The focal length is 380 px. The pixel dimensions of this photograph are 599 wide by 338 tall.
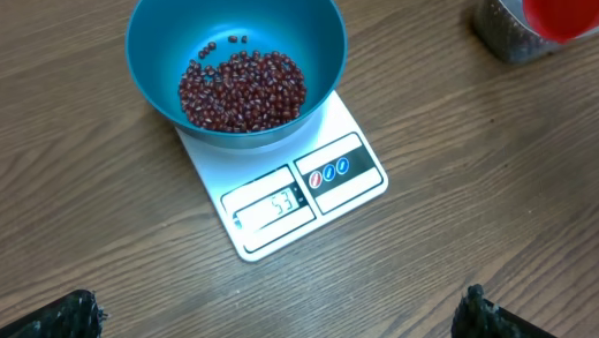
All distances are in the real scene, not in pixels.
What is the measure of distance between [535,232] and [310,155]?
8.94 inches

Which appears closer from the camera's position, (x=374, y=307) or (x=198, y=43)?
(x=374, y=307)

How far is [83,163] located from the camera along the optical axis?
13.44 inches

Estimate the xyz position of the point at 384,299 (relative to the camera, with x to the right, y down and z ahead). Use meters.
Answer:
(0.073, 0.113, 0.325)

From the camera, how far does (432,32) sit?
0.438 metres

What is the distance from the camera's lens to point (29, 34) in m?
0.387

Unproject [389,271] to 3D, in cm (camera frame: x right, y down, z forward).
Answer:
(8.0, 9.1, 33.4)

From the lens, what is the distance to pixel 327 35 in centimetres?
31.8

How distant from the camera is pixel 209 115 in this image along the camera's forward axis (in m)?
0.317

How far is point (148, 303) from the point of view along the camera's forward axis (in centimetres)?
30.3

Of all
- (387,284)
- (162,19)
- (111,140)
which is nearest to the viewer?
(162,19)

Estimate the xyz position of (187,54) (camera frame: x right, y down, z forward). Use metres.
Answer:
(-0.103, -0.104, 0.341)

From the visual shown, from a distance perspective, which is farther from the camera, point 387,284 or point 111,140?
point 111,140

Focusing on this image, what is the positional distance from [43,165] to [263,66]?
22.5 cm

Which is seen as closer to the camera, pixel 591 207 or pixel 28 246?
pixel 28 246

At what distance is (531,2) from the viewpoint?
0.316 meters

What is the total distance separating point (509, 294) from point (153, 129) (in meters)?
0.364

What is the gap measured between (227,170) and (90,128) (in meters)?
0.148

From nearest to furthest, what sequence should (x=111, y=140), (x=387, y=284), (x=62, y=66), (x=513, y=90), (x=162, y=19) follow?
(x=162, y=19) → (x=387, y=284) → (x=111, y=140) → (x=62, y=66) → (x=513, y=90)

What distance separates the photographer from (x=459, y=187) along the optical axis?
37.1 centimetres

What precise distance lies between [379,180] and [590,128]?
9.86 inches

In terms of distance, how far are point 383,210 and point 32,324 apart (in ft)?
1.028

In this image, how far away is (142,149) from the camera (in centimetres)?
35.2
